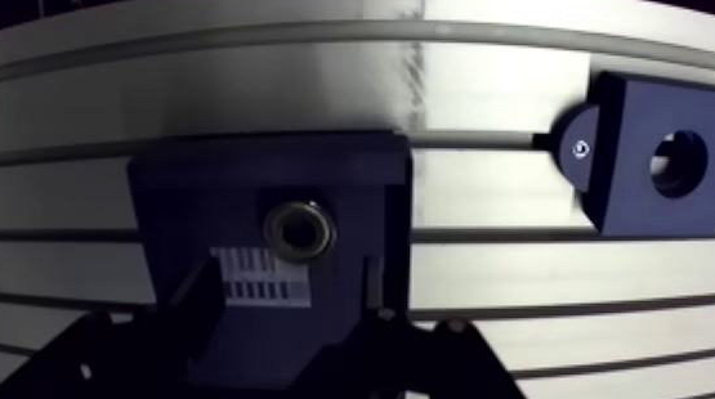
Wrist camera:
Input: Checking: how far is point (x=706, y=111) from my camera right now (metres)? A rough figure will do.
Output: ~0.18 m.
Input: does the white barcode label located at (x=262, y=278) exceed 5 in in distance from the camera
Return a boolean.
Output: True
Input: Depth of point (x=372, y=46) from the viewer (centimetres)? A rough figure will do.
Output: ~21 cm.
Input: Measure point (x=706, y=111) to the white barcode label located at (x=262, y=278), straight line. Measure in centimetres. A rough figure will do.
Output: ~24 cm.
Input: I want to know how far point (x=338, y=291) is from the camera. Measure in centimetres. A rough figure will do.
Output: ~25 cm.
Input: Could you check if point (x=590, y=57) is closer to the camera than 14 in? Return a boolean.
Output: True
